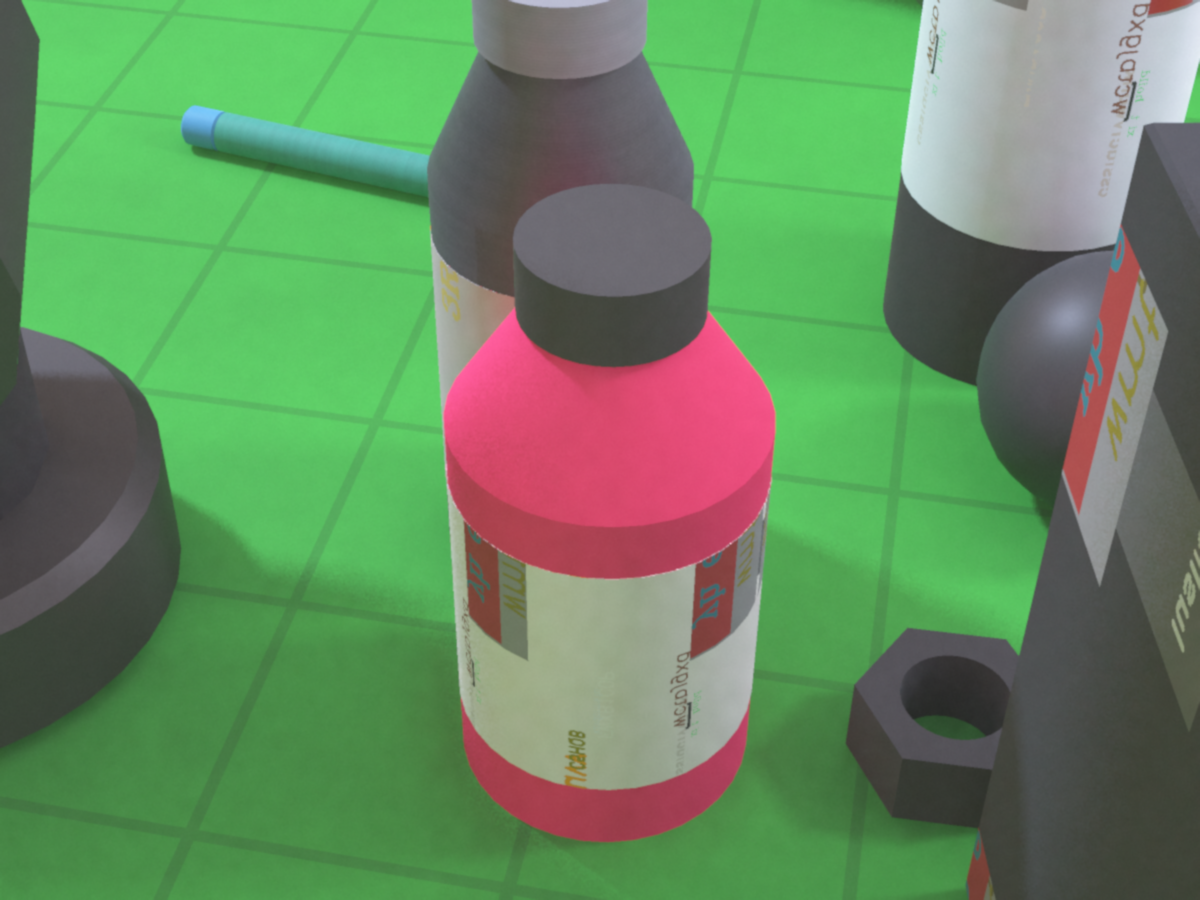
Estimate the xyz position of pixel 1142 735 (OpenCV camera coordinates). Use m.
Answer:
(0.066, 0.035, 0.222)

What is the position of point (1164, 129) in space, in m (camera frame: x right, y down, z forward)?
(0.067, -0.038, 0.217)

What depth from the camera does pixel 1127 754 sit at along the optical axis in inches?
8.99

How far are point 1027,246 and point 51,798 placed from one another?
232 millimetres

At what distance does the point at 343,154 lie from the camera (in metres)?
0.484

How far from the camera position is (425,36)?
21.76 inches

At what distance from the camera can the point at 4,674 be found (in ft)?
1.073

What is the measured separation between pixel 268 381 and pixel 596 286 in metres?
0.179

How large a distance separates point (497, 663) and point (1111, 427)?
117 mm

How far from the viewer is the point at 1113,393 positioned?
232 millimetres

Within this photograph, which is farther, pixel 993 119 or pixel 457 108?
pixel 993 119

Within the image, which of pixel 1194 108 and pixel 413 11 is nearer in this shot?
pixel 1194 108

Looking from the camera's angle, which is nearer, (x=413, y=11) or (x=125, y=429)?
(x=125, y=429)

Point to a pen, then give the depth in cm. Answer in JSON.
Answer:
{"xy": [306, 150], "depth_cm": 48.7}

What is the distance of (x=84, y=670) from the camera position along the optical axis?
34.1 cm

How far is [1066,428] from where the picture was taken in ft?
1.180

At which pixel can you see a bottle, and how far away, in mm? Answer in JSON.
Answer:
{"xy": [608, 524], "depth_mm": 275}

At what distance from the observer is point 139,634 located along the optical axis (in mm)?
353

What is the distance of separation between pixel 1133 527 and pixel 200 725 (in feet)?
0.630
